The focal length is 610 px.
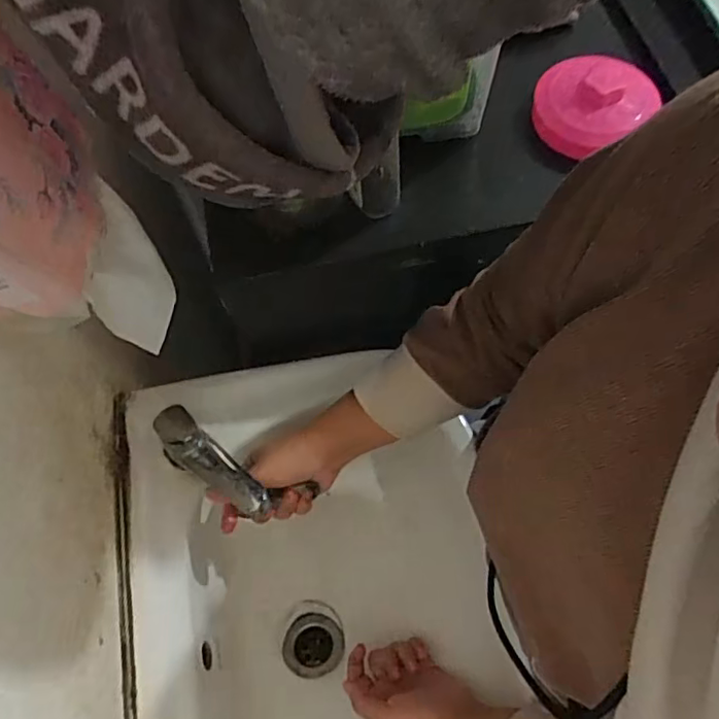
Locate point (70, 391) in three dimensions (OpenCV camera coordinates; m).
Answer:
(-0.236, 0.027, 0.499)

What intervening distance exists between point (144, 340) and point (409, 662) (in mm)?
394

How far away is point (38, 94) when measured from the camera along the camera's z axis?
0.378 m

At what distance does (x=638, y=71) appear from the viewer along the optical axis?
1.772 feet

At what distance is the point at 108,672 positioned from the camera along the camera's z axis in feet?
1.519

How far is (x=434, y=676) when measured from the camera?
0.573 m

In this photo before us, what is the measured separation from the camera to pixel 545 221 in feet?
1.284

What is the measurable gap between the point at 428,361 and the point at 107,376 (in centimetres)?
31.6

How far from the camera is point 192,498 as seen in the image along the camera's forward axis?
1.894 feet

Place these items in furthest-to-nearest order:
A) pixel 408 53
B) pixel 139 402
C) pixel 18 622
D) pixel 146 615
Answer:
pixel 139 402 → pixel 146 615 → pixel 18 622 → pixel 408 53

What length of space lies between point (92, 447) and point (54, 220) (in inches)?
9.20

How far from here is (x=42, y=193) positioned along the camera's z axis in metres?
0.347

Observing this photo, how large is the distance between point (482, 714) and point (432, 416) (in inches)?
10.34

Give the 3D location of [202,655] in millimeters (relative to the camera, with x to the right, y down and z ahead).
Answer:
(-142, 268, 552)

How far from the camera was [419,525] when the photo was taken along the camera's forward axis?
0.681m

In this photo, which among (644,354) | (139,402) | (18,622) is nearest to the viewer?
(644,354)

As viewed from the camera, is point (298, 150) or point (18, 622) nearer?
point (298, 150)

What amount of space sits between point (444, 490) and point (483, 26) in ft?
1.702

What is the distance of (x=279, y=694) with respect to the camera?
0.633 meters

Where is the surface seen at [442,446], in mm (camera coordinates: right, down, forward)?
(91, 95, 666)

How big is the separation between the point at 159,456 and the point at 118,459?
3.6cm

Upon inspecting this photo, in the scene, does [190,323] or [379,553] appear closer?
[190,323]

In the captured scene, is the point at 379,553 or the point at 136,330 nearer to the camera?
the point at 136,330
